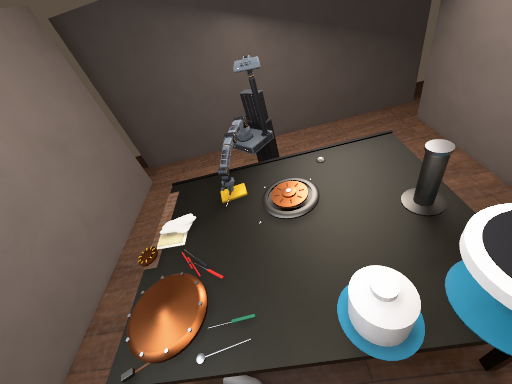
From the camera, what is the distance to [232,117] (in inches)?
149.01

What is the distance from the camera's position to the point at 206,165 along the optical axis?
3.911 m

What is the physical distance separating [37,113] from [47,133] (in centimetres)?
19.1

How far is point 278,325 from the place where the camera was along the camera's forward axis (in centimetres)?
117.4

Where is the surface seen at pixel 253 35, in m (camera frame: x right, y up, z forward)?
(-0.033, 2.039, 3.073)

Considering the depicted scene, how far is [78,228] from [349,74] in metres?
3.942

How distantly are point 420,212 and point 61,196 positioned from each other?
3.019 m

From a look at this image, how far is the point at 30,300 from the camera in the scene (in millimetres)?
1853

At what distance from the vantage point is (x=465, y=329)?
3.227 feet

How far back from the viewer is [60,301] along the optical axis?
6.801 ft

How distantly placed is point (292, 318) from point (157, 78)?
350.1 centimetres

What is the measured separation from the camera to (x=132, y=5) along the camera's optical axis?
281.3 centimetres

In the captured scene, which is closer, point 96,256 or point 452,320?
point 452,320

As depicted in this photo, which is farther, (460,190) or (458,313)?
(460,190)

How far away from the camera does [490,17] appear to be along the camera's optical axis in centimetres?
206.9

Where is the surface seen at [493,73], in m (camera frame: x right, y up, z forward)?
(2.170, 1.082, 2.155)

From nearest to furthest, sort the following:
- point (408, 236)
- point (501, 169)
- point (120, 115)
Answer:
point (408, 236)
point (501, 169)
point (120, 115)

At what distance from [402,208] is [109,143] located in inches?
133.50

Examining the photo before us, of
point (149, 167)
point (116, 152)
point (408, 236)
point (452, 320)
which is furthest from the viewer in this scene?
point (149, 167)

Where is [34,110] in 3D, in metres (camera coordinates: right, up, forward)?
(-2.092, 0.770, 2.228)

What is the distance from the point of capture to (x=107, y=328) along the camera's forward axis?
2.211 meters

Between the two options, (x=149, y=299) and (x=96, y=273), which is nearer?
(x=149, y=299)

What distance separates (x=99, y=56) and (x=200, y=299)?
137.50 inches
